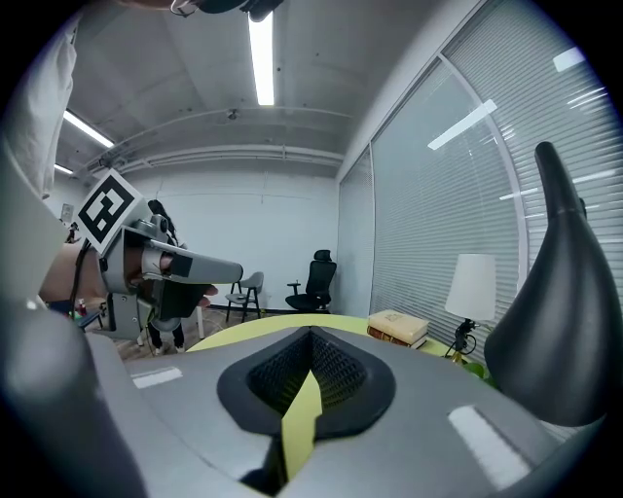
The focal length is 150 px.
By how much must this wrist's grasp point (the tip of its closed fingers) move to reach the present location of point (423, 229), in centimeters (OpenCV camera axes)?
(69.2, -19.3, 65.9)

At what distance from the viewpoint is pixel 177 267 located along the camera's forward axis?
0.11m

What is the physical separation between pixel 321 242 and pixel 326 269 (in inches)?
23.15

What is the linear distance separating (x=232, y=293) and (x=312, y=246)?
60.78 inches

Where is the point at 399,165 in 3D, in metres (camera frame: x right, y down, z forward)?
(0.693, -0.683, 0.963)

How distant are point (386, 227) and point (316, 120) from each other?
2279 millimetres

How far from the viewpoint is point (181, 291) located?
0.13 m

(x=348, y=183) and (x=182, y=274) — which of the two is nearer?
(x=182, y=274)

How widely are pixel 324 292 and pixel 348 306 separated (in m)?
0.37

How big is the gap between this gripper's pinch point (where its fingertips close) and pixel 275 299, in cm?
259.0

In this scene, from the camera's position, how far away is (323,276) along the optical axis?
87.32 inches

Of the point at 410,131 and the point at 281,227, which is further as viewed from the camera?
the point at 281,227

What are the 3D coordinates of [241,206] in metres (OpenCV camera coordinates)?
(-1.276, -0.822, 2.453)

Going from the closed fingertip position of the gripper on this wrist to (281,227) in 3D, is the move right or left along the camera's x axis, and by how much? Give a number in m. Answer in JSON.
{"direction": "left", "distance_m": 0.529}

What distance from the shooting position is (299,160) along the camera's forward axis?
227.9 centimetres

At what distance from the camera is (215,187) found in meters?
2.37

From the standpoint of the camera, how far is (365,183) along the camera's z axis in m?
1.54

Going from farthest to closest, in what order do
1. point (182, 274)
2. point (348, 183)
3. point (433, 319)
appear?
point (348, 183) → point (433, 319) → point (182, 274)

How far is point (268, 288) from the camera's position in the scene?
2.48 m

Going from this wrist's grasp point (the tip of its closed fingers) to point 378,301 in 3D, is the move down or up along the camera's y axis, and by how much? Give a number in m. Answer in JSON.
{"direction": "down", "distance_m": 0.380}

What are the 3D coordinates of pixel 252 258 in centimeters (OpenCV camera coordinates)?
(-104.3, 11.4, 246.0)

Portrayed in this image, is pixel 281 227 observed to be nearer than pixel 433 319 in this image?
No

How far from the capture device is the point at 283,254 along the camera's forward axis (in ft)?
8.28

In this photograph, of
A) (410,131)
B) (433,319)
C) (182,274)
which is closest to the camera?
(182,274)

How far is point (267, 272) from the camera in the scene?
2.48m

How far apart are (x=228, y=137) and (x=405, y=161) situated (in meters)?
3.05

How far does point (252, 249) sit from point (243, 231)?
37.0 cm
